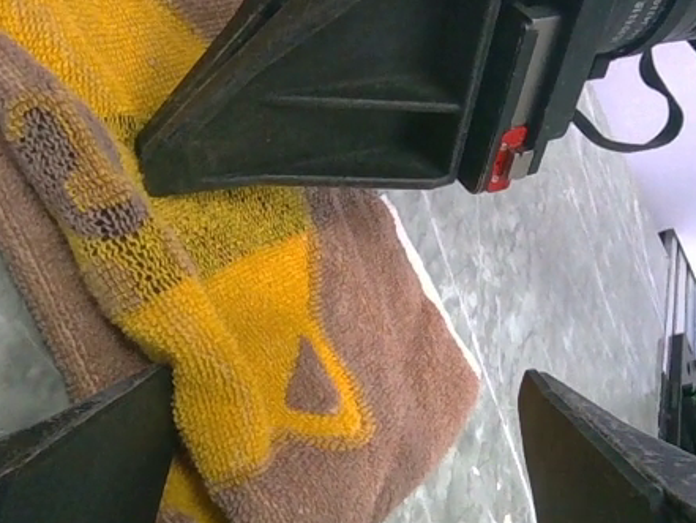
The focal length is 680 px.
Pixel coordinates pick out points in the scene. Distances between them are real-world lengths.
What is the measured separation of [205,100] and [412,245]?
0.14 m

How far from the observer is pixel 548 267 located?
0.41 m

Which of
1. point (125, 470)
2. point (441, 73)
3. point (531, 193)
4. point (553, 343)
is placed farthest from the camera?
point (531, 193)

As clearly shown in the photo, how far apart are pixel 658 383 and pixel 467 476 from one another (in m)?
0.33

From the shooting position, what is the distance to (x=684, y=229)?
0.76 meters

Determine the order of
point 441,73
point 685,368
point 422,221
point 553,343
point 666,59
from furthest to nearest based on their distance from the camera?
point 666,59 → point 685,368 → point 553,343 → point 422,221 → point 441,73

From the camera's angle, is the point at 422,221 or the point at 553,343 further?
the point at 553,343

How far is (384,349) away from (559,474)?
0.09 meters

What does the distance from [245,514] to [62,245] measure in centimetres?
6.9

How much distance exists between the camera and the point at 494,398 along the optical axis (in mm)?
295

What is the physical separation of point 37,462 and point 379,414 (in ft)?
0.36

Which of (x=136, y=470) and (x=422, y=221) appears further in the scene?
(x=422, y=221)

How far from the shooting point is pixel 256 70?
6.18 inches

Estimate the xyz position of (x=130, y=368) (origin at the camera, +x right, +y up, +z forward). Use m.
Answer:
(-0.047, -0.023, 0.148)

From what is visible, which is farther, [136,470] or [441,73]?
[441,73]

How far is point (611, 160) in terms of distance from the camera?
24.89 inches

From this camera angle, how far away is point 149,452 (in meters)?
0.13

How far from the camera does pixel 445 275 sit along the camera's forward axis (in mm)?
297

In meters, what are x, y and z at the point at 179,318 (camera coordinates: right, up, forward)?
(-0.035, -0.012, 0.144)

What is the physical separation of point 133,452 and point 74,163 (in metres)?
0.06

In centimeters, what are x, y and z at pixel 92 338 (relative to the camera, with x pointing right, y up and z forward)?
(-5.4, -1.6, 14.5)

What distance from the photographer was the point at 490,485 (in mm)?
270

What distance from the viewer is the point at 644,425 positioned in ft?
1.50
